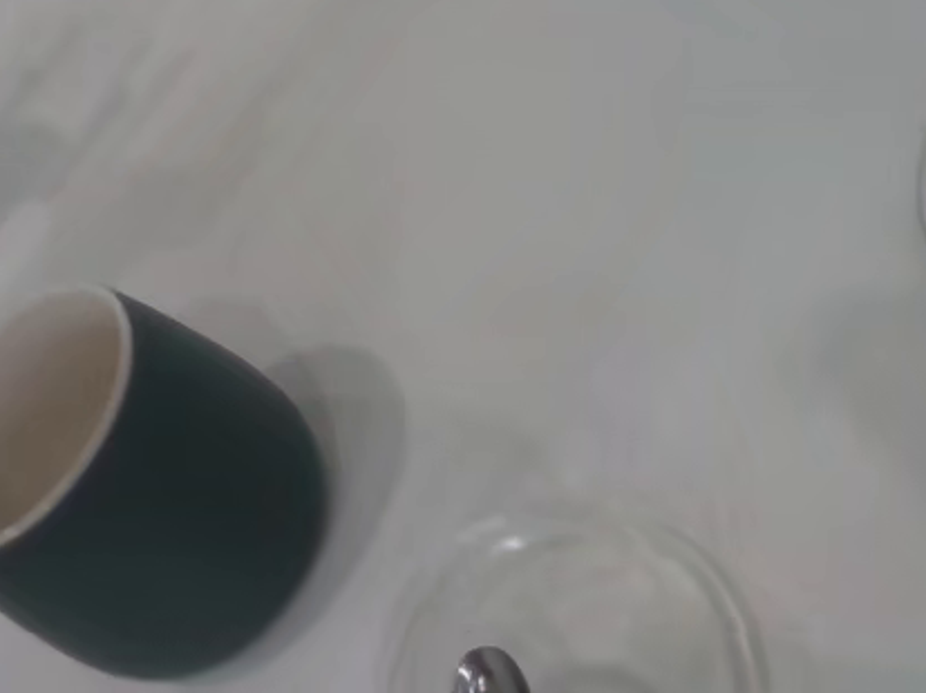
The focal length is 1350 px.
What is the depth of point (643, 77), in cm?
38.9
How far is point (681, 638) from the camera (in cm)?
28.9
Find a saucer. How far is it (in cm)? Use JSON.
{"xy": [616, 573], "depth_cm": 30.6}
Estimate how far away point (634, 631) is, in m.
0.296
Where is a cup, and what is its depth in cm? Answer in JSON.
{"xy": [112, 481], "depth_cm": 31.5}
